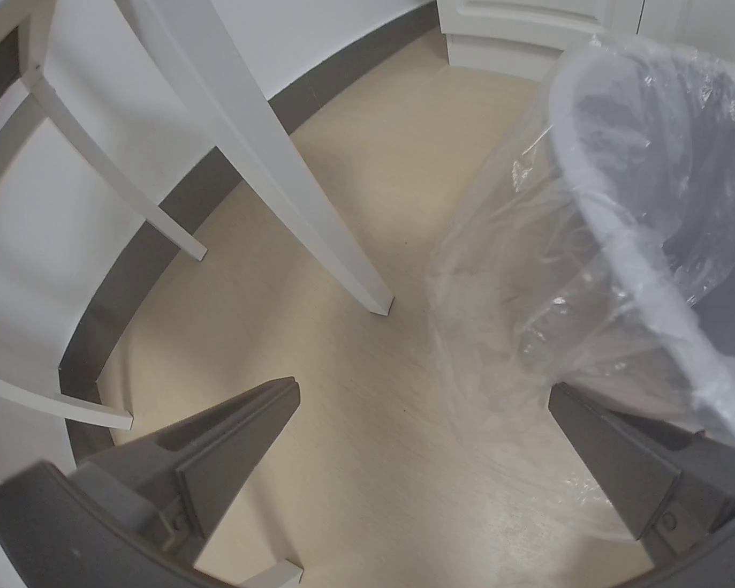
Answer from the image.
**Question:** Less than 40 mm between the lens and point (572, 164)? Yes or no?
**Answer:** No.

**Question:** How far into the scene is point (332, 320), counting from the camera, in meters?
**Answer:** 0.346 m.

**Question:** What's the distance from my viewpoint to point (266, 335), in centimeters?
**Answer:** 37.0 cm.

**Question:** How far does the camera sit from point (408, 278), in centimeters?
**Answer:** 33.4 cm.

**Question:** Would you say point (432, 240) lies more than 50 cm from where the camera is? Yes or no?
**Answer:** No.

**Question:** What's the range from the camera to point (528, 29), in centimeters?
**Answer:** 30.6 cm.

